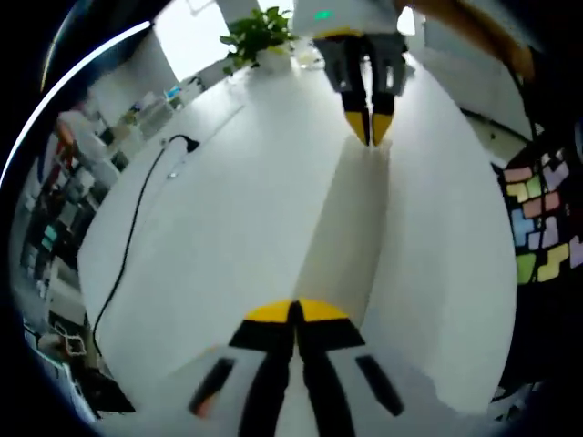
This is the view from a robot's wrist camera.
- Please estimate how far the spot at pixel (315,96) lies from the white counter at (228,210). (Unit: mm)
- It comes to 336 millimetres.
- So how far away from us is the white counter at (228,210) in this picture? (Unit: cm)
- Looks like 23.7 centimetres.
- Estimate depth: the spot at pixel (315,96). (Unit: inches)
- Roughly 15.1 inches from the viewpoint.
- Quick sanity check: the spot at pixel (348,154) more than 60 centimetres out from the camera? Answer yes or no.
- no
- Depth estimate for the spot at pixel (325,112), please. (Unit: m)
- 0.325 metres from the camera.
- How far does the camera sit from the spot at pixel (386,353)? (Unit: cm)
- The camera is 10.9 centimetres from the spot at pixel (386,353).
